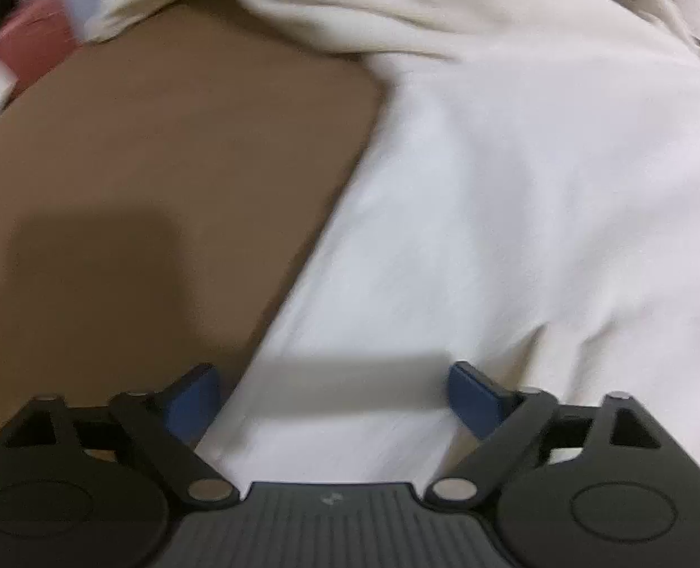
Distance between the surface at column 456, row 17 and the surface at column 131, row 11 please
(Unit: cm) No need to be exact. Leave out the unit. 29
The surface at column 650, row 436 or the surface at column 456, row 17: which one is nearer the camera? surface at column 650, row 436
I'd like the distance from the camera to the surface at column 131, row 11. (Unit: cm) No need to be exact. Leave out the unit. 28
